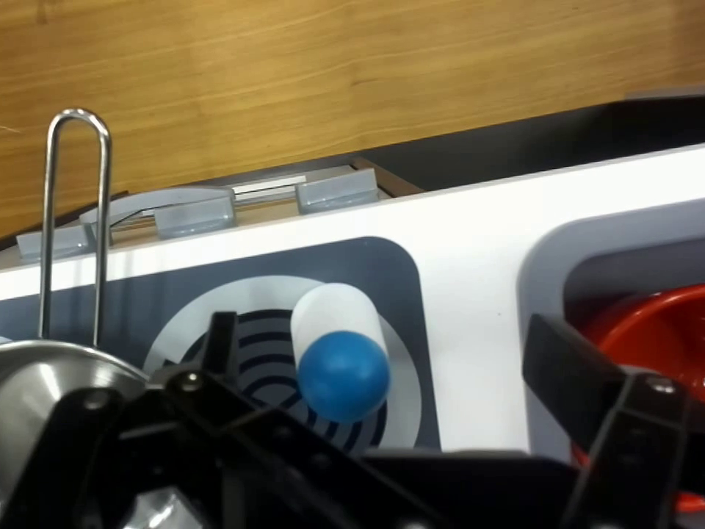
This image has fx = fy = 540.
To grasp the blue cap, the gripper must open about 1.1 in.
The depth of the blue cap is 6.1 in.
